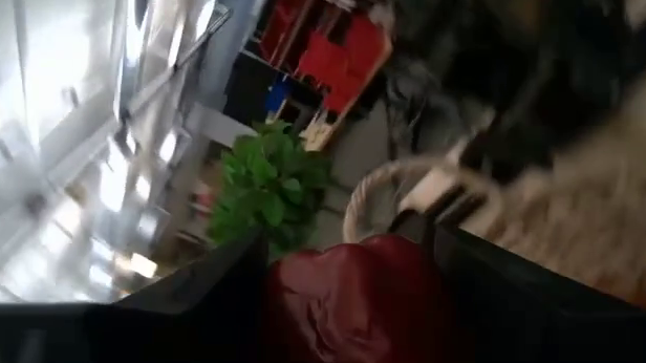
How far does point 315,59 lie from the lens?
2.11 metres

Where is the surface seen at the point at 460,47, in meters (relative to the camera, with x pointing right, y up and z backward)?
(0.127, 0.123, -0.310)

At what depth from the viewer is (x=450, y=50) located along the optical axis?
313 millimetres

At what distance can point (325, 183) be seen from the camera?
0.47m

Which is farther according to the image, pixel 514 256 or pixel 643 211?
pixel 643 211

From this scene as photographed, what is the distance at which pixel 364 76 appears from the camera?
2128 millimetres

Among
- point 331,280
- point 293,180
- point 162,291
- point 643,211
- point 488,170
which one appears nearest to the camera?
point 162,291

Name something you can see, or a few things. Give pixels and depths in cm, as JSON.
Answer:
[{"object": "dark red fruit", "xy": [357, 300], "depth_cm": 8.1}]

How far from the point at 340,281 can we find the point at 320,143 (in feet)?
8.18

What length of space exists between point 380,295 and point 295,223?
385 millimetres

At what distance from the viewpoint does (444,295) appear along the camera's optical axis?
90 millimetres

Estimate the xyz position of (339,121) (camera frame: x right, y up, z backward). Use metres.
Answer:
(0.114, 0.417, -2.362)

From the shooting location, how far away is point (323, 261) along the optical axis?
91 mm

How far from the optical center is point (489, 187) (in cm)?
29.9

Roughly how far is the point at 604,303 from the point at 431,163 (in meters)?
0.26

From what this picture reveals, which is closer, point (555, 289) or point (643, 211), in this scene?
point (555, 289)

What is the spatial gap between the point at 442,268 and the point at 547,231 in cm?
25.4

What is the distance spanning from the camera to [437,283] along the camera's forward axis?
90 millimetres
